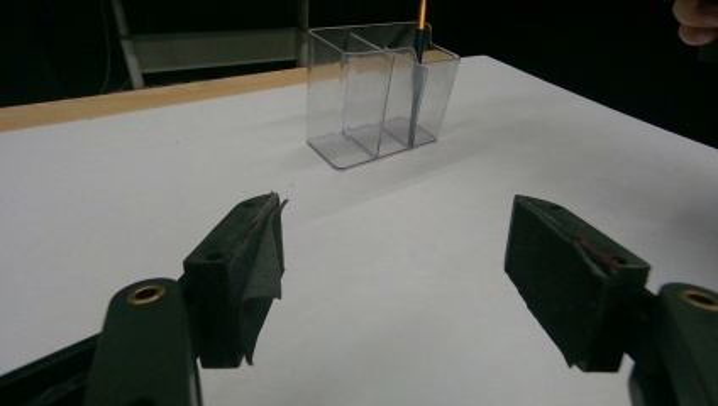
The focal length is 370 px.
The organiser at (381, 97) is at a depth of 299 mm.
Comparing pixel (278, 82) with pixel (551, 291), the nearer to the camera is pixel (551, 291).
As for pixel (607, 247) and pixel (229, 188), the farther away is pixel (229, 188).
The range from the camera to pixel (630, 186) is 357 mm.
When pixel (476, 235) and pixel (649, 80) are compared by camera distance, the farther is pixel (649, 80).
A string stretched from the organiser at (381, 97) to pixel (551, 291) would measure 244 mm.
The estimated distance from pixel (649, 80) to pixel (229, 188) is 828 mm.
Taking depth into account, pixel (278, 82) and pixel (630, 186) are 433 mm apart.
